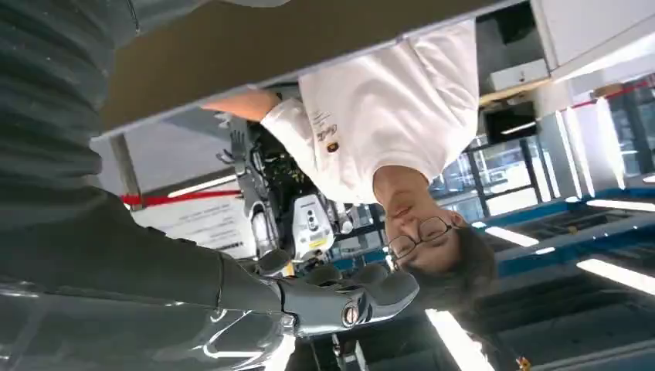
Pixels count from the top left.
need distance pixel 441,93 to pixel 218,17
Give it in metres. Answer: That's roughly 0.614m.
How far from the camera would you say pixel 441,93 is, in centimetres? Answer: Somewhere near 75.7cm.
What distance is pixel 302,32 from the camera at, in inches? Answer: Roughly 8.9in.
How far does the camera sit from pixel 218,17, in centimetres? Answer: Roughly 25.3cm from the viewpoint.
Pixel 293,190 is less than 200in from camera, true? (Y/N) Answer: Y
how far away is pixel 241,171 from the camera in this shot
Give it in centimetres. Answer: That's 211.0cm.
